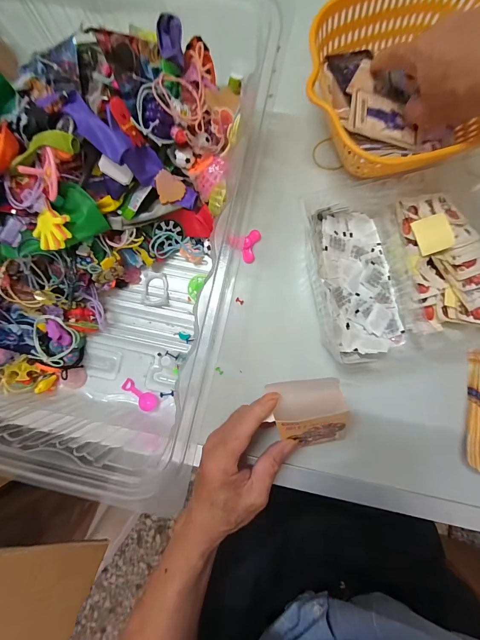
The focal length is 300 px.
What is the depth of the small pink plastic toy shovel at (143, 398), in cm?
35.8
